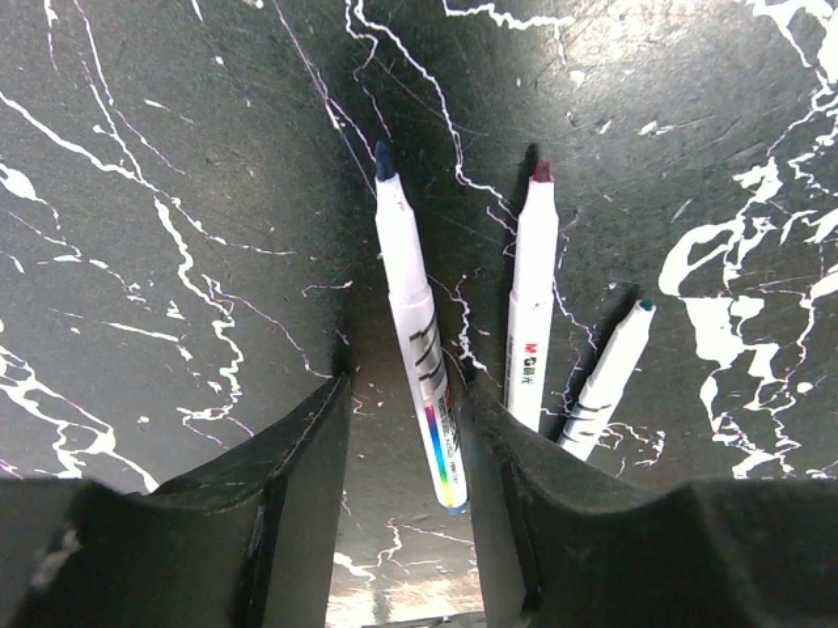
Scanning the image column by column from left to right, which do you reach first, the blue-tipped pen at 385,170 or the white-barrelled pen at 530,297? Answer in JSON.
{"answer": "the blue-tipped pen"}

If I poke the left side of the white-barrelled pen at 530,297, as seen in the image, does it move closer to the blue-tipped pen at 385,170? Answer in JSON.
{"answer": "no"}

